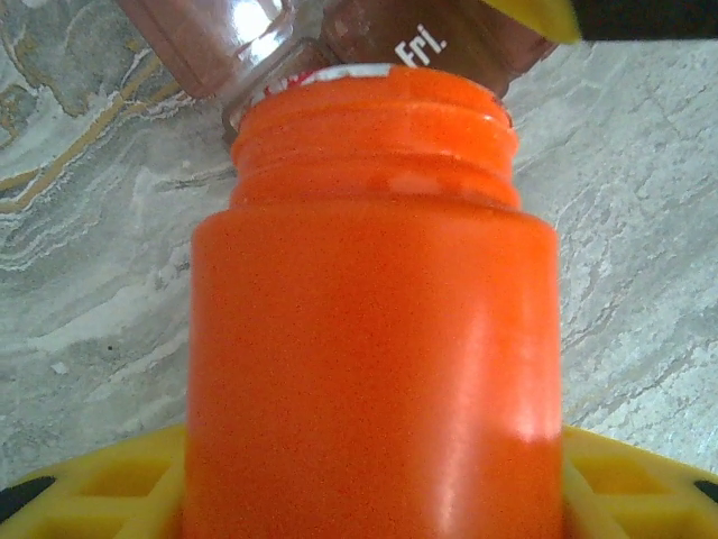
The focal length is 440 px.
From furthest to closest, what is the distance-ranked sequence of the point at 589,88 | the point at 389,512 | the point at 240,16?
1. the point at 589,88
2. the point at 240,16
3. the point at 389,512

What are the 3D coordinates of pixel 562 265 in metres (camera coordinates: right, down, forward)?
(0.060, -0.001, 0.133)

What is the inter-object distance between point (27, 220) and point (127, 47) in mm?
44

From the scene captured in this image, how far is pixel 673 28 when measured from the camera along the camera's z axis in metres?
0.066

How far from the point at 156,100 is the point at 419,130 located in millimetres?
73

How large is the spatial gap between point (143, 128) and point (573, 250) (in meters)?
0.122

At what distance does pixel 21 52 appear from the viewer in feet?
0.306

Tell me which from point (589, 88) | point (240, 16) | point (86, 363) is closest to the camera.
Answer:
point (240, 16)

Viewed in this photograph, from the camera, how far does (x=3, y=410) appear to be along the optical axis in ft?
0.308

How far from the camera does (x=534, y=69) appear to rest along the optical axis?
0.129 metres

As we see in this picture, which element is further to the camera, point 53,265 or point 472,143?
point 53,265

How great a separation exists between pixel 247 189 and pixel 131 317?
0.188 ft

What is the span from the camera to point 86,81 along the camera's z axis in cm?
9.7

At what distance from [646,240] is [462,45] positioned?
0.092 m

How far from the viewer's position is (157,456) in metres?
0.066

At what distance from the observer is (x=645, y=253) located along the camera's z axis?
142mm

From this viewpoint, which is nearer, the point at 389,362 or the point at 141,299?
the point at 389,362

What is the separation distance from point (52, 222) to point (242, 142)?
0.195 feet

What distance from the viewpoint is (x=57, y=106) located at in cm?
9.5

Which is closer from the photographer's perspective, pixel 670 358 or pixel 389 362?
pixel 389 362

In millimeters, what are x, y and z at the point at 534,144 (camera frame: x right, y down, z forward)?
(50, -37, 129)

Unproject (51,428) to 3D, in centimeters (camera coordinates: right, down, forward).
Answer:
(-6.9, 3.5, 9.6)

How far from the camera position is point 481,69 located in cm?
10.1
